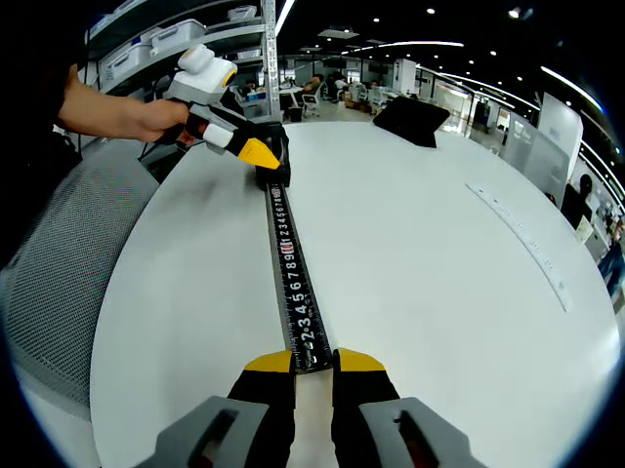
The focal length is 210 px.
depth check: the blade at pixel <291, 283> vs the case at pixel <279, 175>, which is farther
the case

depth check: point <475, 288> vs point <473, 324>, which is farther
point <475, 288>

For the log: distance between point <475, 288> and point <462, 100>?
6.125 metres

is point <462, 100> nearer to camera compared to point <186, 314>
nope

